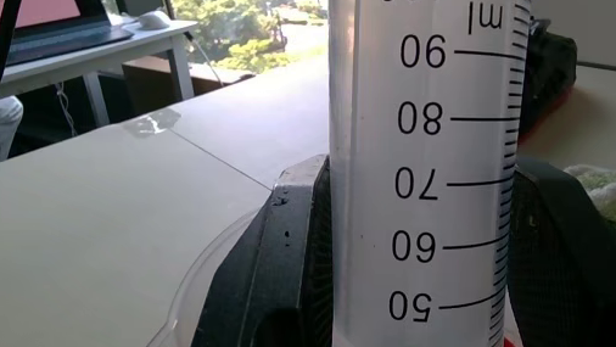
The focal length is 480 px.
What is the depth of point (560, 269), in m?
0.066
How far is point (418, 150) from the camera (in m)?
0.071
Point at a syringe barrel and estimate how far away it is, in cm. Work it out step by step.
Location: (420, 164)
Endpoints: (330, 152), (515, 152)
Size in pixels = 515 - 330 = 185 px
Physical size ~ 3.0 cm
Distance from the camera = focal length * physical size / size in pixels = 480 * 3.0 / 185 = 7.8 cm
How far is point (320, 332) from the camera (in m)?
0.069
